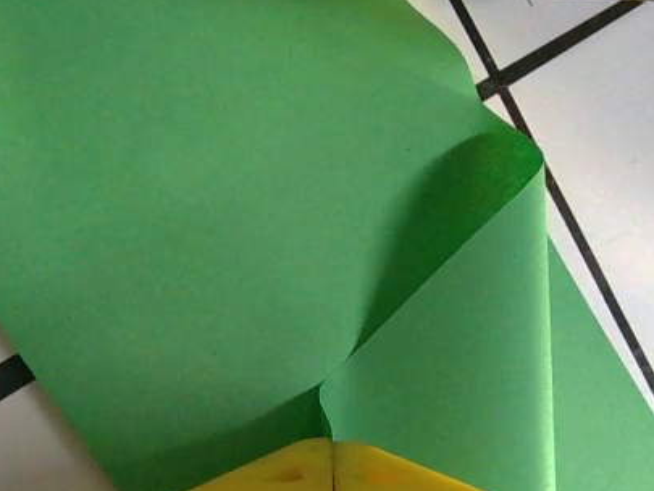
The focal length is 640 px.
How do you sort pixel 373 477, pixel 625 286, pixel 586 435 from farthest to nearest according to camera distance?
pixel 625 286, pixel 586 435, pixel 373 477

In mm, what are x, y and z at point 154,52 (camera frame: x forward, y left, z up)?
(96, 26, 29)

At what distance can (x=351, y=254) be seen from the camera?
0.358ft

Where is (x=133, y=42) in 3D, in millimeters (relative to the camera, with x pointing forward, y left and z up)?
(94, 29, 30)

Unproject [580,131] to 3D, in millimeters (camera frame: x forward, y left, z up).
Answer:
(154, -61, 27)

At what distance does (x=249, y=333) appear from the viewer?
0.315 ft

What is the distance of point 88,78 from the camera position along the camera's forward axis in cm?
9.0

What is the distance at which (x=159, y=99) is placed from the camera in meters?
0.10

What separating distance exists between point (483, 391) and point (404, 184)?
0.127 ft

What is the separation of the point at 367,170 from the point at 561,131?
6.1 cm

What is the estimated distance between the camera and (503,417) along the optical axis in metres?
0.11

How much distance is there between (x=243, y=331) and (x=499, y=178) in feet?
0.19

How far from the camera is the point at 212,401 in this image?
0.298 feet

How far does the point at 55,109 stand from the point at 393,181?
2.27 inches

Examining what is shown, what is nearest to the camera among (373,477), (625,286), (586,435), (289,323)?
(373,477)

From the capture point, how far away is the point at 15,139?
0.273 feet

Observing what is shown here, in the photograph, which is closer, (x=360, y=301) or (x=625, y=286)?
(x=360, y=301)

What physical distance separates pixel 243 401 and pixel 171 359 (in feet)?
0.04

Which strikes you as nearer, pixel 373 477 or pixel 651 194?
pixel 373 477

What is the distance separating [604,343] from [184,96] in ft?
0.34

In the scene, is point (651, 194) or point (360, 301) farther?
point (651, 194)

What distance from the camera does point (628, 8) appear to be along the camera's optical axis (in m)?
0.18

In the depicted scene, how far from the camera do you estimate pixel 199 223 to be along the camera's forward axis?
9.5 cm
